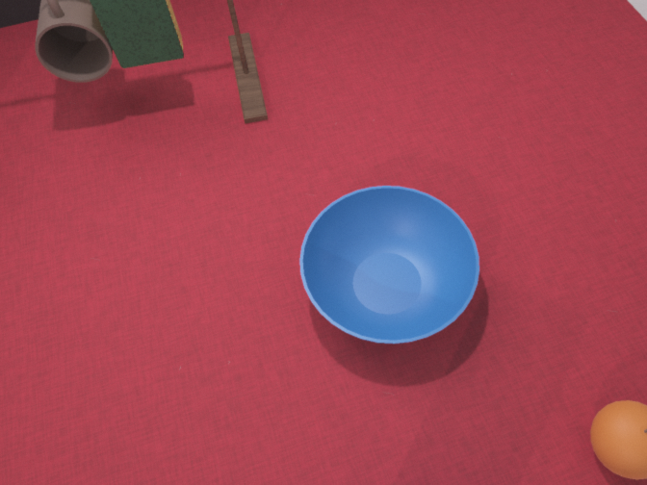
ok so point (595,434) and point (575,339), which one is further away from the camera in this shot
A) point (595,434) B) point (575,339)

B) point (575,339)

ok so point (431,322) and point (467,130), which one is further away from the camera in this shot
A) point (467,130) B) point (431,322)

A) point (467,130)

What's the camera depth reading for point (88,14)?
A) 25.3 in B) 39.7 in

A) 25.3 in

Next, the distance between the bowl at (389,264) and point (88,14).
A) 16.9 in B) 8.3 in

A) 16.9 in

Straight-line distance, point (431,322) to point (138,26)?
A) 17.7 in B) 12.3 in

A) 17.7 in

